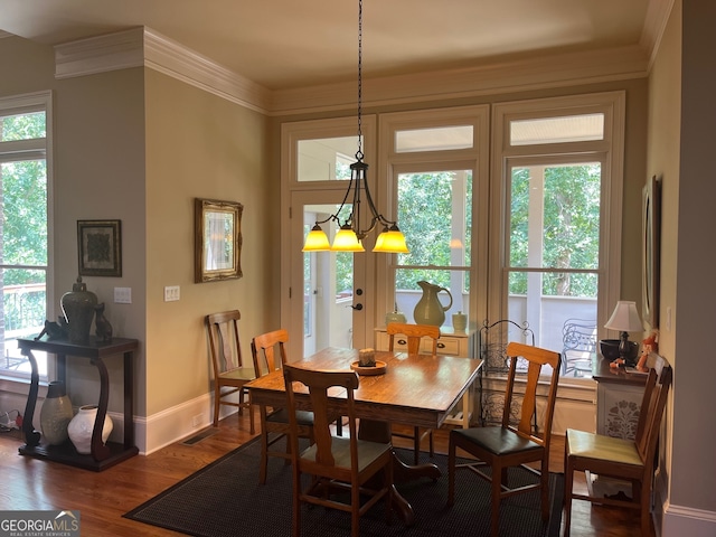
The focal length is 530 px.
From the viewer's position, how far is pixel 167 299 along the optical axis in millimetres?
3934

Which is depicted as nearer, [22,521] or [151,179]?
[22,521]

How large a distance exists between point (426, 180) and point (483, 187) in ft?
1.68

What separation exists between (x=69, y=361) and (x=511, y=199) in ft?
12.1

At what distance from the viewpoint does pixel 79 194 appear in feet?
13.0

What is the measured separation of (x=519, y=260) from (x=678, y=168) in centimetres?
189

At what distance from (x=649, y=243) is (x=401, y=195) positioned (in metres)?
2.07

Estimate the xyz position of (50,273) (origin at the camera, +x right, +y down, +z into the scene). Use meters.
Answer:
(-2.39, 0.04, 4.14)

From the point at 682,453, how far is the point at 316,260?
3.30 metres

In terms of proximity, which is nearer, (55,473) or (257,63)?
(55,473)

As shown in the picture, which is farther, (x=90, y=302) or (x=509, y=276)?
(x=509, y=276)

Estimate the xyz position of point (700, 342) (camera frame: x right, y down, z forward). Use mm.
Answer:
(1580, 343, 2451)

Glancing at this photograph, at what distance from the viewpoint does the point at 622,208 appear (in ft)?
13.0

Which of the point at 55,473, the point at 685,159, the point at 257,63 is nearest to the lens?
the point at 685,159

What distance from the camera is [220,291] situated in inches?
178

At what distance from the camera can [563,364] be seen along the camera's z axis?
4.26 metres

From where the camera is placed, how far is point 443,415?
245cm

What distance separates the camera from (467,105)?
14.4ft

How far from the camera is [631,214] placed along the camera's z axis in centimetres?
395

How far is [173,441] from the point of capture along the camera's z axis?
4004mm

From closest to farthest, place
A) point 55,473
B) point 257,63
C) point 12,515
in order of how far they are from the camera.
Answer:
point 12,515 → point 55,473 → point 257,63

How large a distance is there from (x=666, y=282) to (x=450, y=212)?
2.01 meters

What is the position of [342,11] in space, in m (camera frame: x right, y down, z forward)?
(-0.09, -1.59, 3.29)
